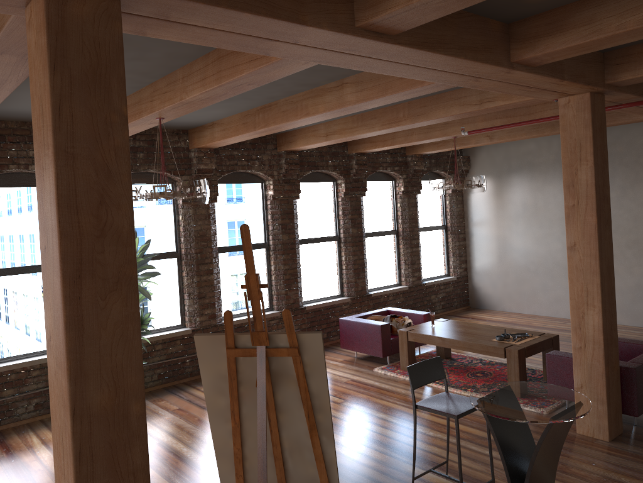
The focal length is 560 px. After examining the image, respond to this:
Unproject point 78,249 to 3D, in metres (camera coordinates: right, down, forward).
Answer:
(-0.92, 0.13, 2.11)

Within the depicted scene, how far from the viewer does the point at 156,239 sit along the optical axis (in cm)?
750

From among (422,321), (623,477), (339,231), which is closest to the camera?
(623,477)

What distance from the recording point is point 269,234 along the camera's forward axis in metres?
8.60

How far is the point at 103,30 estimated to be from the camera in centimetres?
220

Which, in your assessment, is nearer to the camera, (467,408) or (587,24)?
(587,24)

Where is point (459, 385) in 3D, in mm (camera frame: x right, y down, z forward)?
(1638, 2011, 6611)

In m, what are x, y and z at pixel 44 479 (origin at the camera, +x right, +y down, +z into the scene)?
(-2.41, 2.29, 4.83)

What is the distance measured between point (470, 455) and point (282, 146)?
16.8 feet

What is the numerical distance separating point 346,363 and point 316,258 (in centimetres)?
197

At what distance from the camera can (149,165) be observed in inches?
285

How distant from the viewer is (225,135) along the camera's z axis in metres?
6.83

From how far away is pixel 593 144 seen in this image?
488 cm

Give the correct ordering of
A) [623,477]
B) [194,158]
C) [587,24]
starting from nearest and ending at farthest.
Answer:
[587,24] < [623,477] < [194,158]

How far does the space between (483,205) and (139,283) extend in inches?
281

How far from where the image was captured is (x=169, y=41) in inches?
149

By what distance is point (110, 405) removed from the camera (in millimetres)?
2170

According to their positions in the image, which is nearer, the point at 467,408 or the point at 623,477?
the point at 467,408

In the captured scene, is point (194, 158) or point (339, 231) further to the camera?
point (339, 231)

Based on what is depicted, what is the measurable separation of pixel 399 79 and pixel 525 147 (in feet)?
21.7

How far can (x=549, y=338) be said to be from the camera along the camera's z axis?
21.2 ft

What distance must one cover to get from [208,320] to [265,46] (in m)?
5.45

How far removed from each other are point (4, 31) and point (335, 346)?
7.14m
